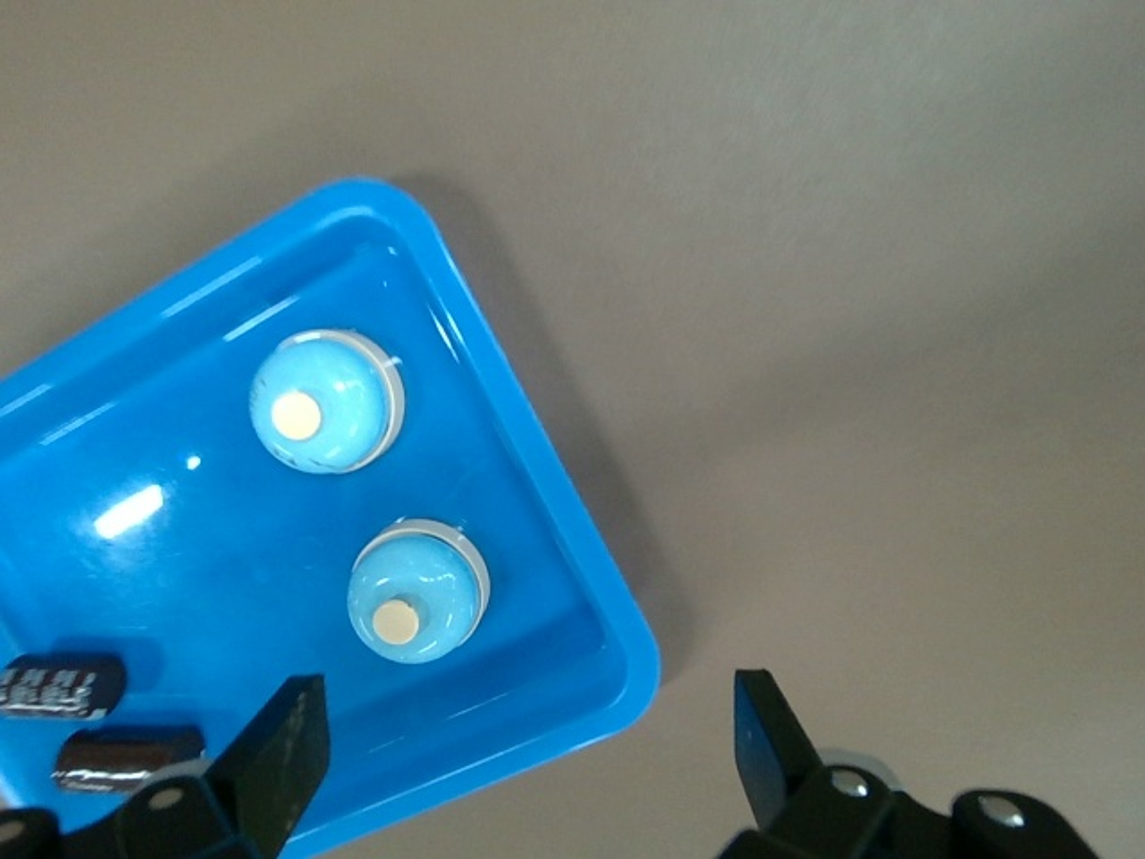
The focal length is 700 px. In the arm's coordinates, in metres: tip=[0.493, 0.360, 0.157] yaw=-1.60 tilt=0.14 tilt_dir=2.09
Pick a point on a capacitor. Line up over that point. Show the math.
Capacitor: at (63, 682)
Where the gripper would land: (583, 518)
Error right in the image ≈ -0.255 m
Error up in the image ≈ -0.088 m
Image right, in the arm's axes = (cos(yaw), sin(yaw)) = (cos(-1.60), sin(-1.60)) = (-0.029, -1.000)
Image up, in the arm's axes = (-sin(yaw), cos(yaw)) = (1.000, -0.029)
Move = error right * image right + error up * image up = -0.255 * (-0.029, -1.000) + (-0.088) * (1.000, -0.029) = (-0.081, 0.258) m
Target = tip + move = (0.493, 0.360) + (-0.081, 0.258) = (0.412, 0.618) m
Length of the move = sqrt((-0.081)^2 + 0.258^2) = 0.270 m
Lined up before the move (within 0.02 m)? 0.270 >= 0.02, so no
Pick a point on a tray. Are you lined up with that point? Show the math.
Tray: at (144, 537)
Where the gripper would land: (583, 518)
Error right in the image ≈ -0.222 m
Error up in the image ≈ -0.024 m
Image right, in the arm's axes = (cos(yaw), sin(yaw)) = (cos(-1.60), sin(-1.60)) = (-0.029, -1.000)
Image up, in the arm's axes = (-sin(yaw), cos(yaw)) = (1.000, -0.029)
Move = error right * image right + error up * image up = -0.222 * (-0.029, -1.000) + (-0.024) * (1.000, -0.029) = (-0.018, 0.223) m
Target = tip + move = (0.493, 0.360) + (-0.018, 0.223) = (0.475, 0.583) m
Length of the move = sqrt((-0.018)^2 + 0.223^2) = 0.224 m
Lined up (within 0.02 m)? 0.224 >= 0.02, so no
